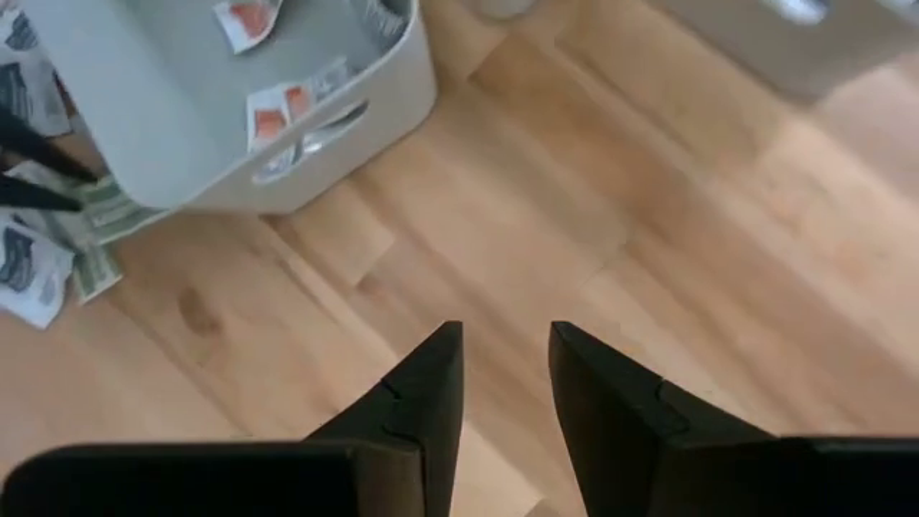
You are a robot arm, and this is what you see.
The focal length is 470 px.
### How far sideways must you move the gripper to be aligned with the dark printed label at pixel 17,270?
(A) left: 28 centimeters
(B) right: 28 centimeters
A

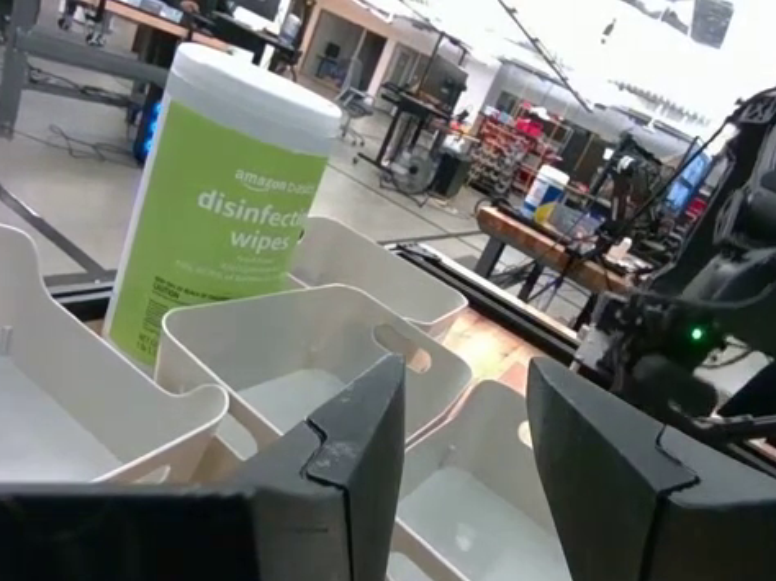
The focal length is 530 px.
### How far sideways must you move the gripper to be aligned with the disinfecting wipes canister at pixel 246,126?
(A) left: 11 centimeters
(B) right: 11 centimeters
A

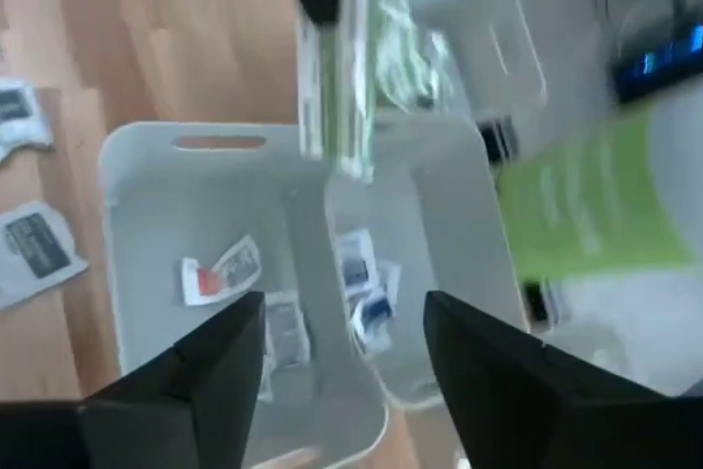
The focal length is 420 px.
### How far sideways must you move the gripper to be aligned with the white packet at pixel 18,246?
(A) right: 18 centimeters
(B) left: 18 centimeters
B

